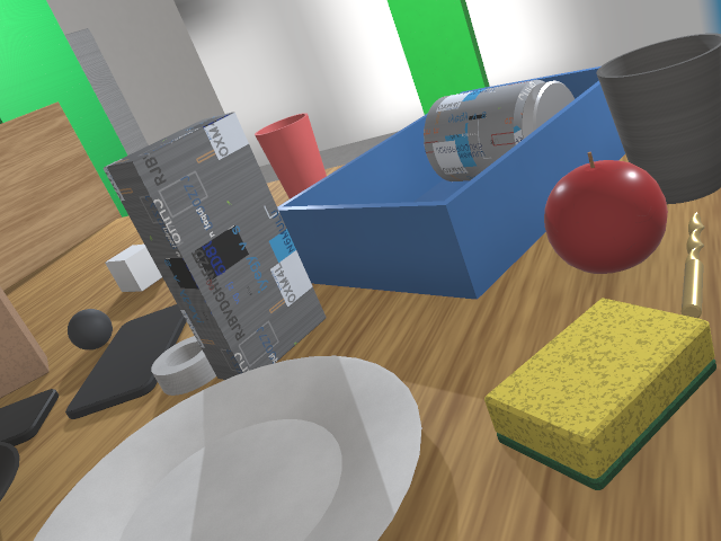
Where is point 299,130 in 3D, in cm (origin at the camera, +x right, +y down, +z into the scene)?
(-6.8, -15.6, 73.6)

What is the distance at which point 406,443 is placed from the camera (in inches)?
12.99

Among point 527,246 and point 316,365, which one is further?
point 527,246

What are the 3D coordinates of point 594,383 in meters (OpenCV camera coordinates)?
(0.107, 0.052, 0.295)

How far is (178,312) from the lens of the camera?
2.096 feet

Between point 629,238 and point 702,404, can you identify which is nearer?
point 702,404

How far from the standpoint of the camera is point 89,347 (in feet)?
2.102

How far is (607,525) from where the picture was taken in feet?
0.858

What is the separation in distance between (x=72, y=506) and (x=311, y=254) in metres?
0.271

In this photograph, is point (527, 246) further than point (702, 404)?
Yes

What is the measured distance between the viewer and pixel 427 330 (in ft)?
1.485

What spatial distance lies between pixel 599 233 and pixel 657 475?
163mm

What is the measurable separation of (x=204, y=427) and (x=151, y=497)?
0.054 m

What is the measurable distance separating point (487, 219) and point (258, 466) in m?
0.229

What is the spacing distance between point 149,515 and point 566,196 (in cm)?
31.0

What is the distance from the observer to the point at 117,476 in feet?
1.343

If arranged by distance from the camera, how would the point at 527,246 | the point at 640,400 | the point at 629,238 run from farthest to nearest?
the point at 527,246
the point at 629,238
the point at 640,400

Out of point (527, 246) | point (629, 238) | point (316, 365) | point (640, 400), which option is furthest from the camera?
point (527, 246)

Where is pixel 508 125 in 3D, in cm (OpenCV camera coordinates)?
(13.3, -13.0, 58.6)

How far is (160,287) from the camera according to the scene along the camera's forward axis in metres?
0.757

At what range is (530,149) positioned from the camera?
50.2 cm

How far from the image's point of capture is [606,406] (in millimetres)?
279

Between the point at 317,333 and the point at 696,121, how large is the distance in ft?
1.032
